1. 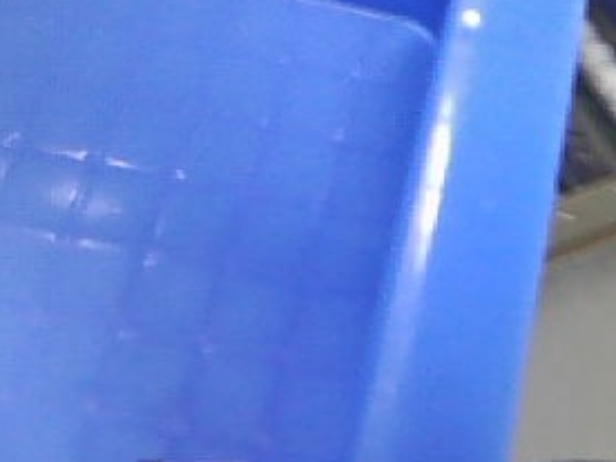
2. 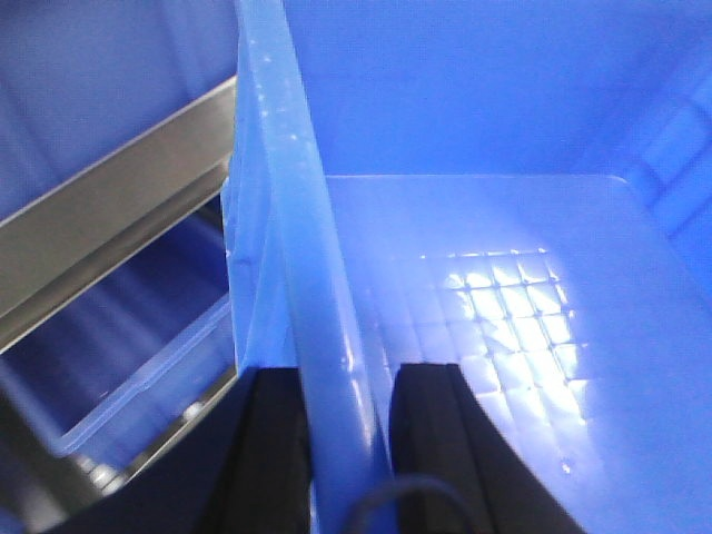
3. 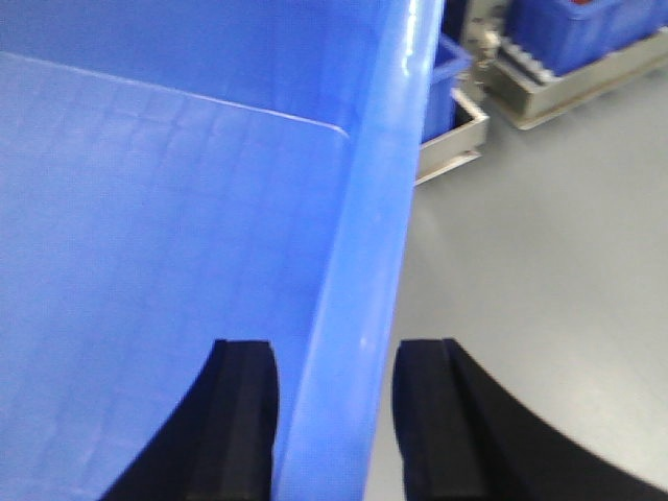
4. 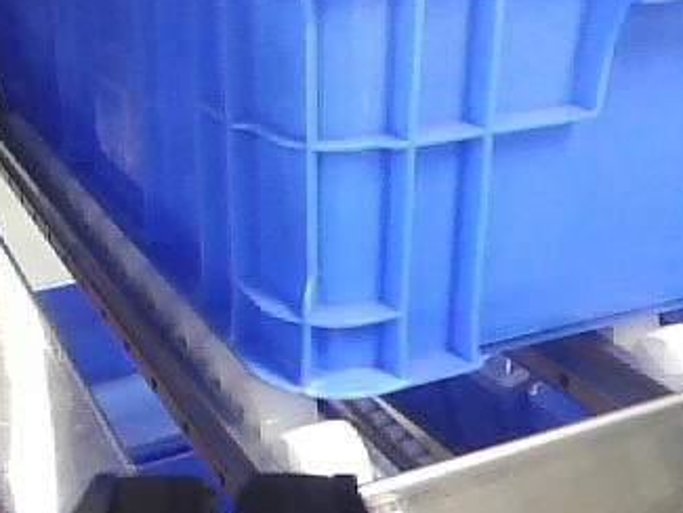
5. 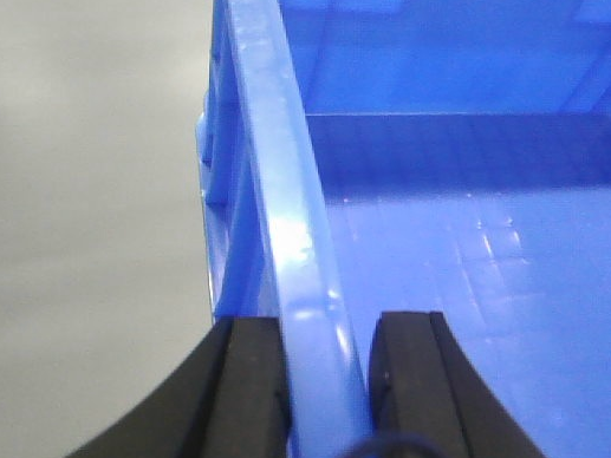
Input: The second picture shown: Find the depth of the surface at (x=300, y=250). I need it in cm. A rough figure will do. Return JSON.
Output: {"estimate_cm": 11}
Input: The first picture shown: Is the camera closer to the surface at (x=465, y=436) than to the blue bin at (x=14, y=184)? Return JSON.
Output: {"estimate": true}
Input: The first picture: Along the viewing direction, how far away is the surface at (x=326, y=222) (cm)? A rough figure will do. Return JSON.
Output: {"estimate_cm": 30}
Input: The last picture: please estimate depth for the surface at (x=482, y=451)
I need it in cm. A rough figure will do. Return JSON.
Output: {"estimate_cm": 7}
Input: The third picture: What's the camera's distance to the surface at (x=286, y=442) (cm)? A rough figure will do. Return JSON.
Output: {"estimate_cm": 14}
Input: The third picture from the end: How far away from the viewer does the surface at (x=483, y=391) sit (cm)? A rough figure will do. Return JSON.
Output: {"estimate_cm": 9}
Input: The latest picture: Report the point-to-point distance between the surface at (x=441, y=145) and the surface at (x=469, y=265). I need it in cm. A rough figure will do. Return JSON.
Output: {"estimate_cm": 8}
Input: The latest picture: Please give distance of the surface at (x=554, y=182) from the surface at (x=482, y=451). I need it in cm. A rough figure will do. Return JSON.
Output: {"estimate_cm": 33}
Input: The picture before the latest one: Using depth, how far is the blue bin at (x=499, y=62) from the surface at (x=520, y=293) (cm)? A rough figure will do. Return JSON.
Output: {"estimate_cm": 9}
